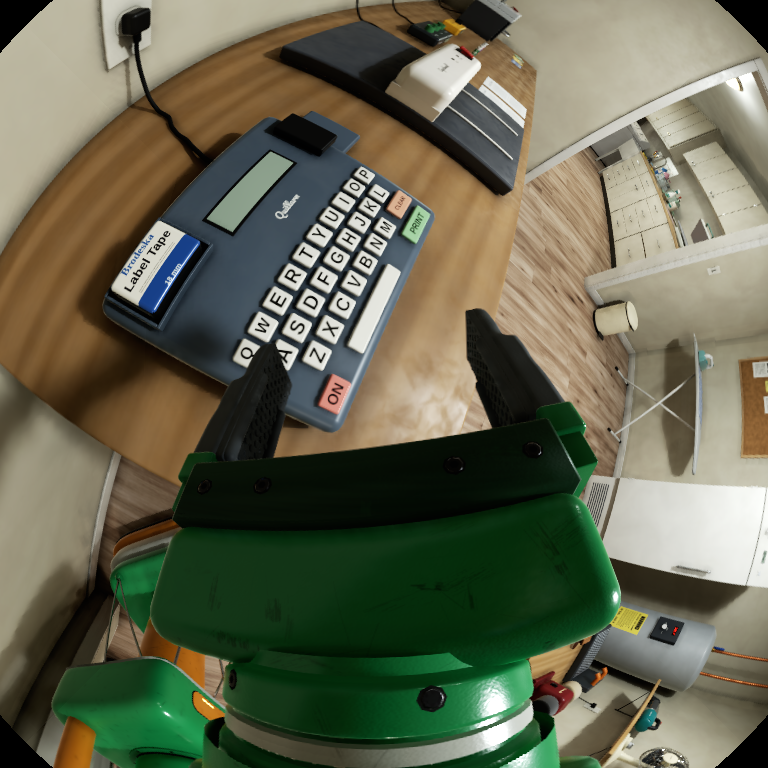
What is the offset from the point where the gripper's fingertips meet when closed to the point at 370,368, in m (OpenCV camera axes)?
(-0.008, 0.002, 0.159)

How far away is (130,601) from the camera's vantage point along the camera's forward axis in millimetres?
521

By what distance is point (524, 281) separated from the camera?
176.7 centimetres

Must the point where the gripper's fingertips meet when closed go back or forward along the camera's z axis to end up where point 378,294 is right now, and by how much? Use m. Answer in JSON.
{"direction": "forward", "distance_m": 0.107}

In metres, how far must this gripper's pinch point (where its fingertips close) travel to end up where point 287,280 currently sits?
0.120

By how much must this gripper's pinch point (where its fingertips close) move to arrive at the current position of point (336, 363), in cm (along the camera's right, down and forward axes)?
(-3.3, 0.1, 9.2)

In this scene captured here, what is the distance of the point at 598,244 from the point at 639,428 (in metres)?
1.990

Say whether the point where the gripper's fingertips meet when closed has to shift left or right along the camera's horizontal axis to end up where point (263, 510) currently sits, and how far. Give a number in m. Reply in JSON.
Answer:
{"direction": "left", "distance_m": 0.020}

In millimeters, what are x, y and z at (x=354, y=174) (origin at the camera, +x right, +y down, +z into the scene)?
(-30, -212, 258)

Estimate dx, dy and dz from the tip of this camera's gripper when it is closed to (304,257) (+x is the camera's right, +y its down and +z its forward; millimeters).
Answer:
(-60, -87, 80)

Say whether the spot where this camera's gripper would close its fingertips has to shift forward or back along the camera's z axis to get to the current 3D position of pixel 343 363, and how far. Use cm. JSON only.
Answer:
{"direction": "forward", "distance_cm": 9.4}

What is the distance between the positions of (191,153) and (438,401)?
0.418m

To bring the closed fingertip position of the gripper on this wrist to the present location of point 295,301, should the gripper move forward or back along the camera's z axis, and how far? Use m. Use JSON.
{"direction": "forward", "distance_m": 0.080}

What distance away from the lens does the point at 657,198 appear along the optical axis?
2066 mm

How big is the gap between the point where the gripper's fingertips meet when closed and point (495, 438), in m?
0.098

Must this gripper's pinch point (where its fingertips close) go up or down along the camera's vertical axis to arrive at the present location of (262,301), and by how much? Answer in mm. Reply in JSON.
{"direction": "up", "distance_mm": 47}

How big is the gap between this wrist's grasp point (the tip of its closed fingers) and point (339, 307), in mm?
105

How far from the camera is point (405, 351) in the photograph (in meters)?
0.331

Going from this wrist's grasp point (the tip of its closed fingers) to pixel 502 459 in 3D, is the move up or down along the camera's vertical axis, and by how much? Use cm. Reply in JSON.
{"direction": "down", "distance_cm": 3.3}

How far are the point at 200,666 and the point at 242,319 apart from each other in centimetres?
78.1
